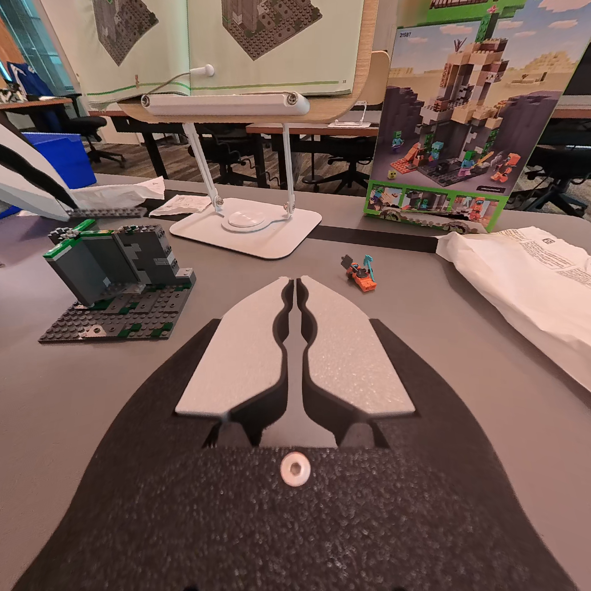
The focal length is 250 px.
Tell me if the white paper bag at (527, 287) is farther away than the build at (118, 281). Reply YES or NO.
NO
Tell me if the white stand at (249, 230) is farther away than the instruction booklet at (223, 41). Reply YES or NO.
YES
Tell me if the grey table at (477, 351) is farther away than the set box at (473, 121). Reply YES or NO.
NO
Tell me if the orange minifigure at (359, 271) is farther away than pixel (534, 562). Reply YES or NO.
YES
Tell me if pixel (522, 240) is farther away than pixel (520, 22). Reply YES or NO.
YES
depth of pixel (30, 339)
9.8 inches
